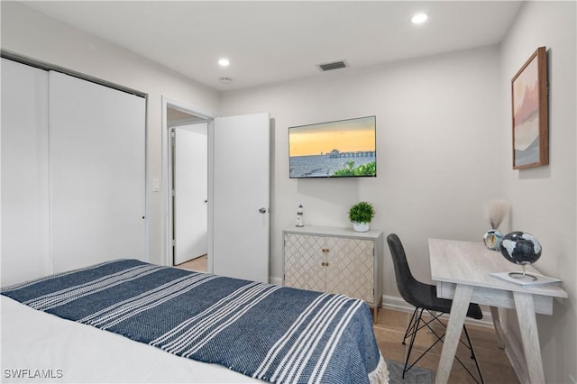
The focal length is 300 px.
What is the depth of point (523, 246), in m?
1.458
